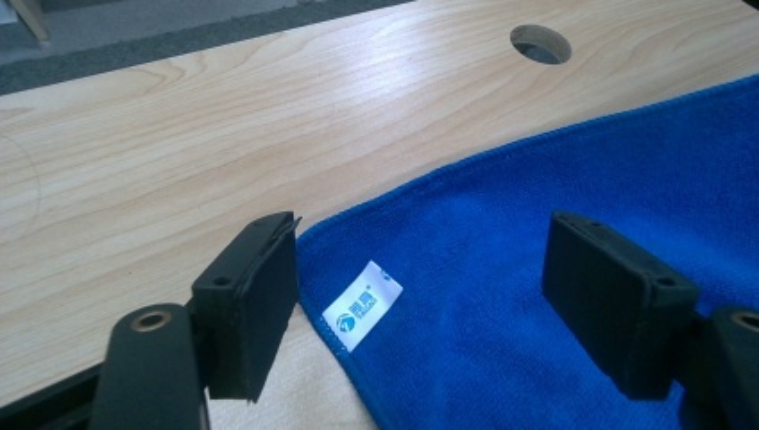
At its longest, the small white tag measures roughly 36 millimetres.
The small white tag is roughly 19 millimetres across.
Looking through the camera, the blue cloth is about 167 millimetres away.
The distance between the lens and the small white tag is 173 millimetres.
